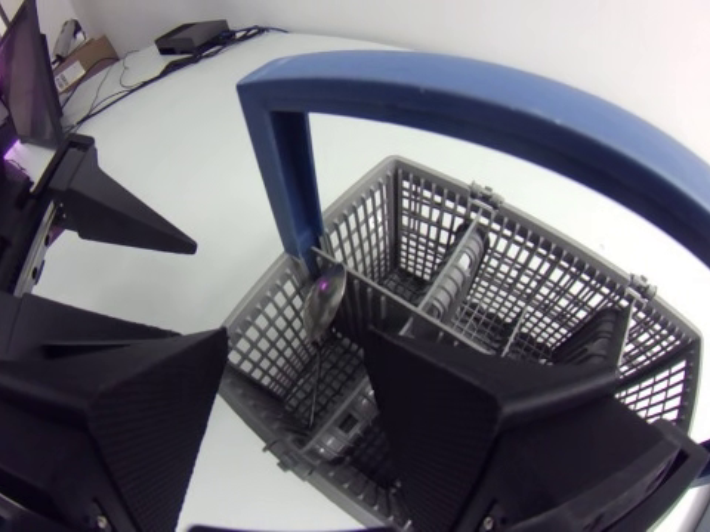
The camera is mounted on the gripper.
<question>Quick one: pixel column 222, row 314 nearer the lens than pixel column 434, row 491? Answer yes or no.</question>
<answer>no</answer>
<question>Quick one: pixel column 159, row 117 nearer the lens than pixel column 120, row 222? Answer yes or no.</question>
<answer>no</answer>
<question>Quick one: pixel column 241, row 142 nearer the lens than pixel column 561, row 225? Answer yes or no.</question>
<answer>no</answer>
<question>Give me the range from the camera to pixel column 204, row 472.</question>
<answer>0.198 meters</answer>
